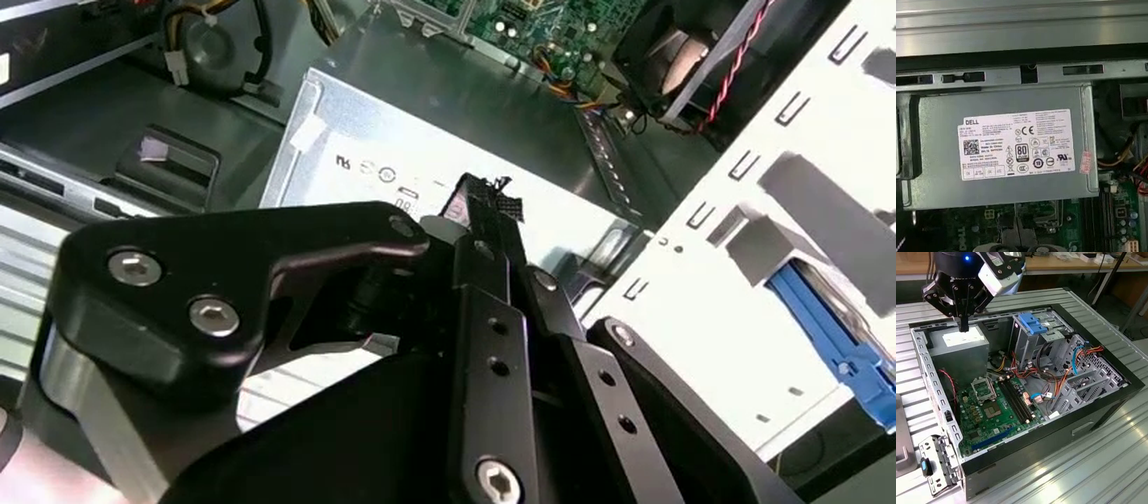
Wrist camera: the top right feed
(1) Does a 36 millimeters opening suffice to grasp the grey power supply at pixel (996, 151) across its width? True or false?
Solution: false
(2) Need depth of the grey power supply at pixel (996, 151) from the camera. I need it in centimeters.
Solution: 21.5 centimeters or so.
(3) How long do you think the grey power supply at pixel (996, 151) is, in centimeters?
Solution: Roughly 11.7 centimeters.
